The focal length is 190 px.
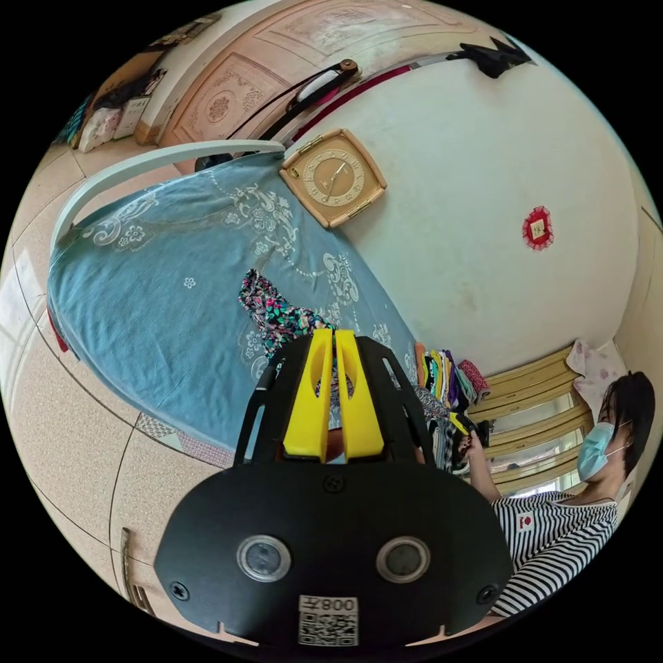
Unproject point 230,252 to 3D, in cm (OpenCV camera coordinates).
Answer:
(-25.0, -20.6, 40.4)

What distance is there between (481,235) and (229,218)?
121.7 cm

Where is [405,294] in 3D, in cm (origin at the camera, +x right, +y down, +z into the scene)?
(47.8, -29.2, 124.3)

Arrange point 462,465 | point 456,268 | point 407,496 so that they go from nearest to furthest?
1. point 407,496
2. point 456,268
3. point 462,465

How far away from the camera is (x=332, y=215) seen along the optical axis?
0.80 metres

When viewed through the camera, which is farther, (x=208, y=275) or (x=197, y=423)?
(x=208, y=275)

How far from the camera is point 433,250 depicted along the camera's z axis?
3.200 ft

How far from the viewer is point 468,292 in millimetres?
1126

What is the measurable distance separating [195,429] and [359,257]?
106.8 centimetres

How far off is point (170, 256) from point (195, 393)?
26.7 centimetres

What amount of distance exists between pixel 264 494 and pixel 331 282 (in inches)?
29.44

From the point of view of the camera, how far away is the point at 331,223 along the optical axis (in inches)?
32.04

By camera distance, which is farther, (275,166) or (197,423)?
(275,166)

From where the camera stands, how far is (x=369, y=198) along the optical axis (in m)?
0.76

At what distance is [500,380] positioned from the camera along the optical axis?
1.70 meters

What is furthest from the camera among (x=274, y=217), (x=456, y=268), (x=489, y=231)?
(x=456, y=268)

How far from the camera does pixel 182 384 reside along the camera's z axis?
0.855ft

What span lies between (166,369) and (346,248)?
3.078 feet

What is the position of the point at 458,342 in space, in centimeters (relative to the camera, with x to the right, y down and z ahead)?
(108.5, 3.7, 150.0)

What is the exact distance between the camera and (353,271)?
933 mm

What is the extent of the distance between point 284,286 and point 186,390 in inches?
14.62

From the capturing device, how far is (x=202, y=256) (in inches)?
13.47

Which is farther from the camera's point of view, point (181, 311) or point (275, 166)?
point (275, 166)
